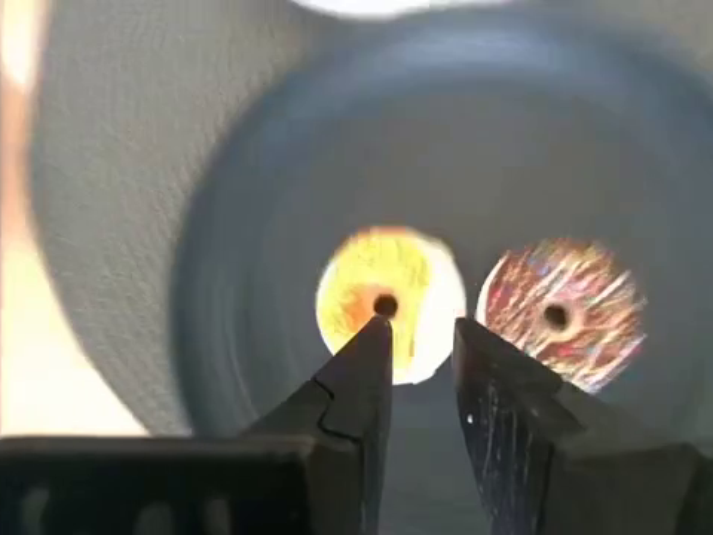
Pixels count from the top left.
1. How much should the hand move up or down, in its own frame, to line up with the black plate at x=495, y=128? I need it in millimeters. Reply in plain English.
Move the gripper 42mm up.
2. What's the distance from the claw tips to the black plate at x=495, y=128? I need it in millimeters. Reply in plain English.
The black plate lies roughly 94mm from the fingertips.
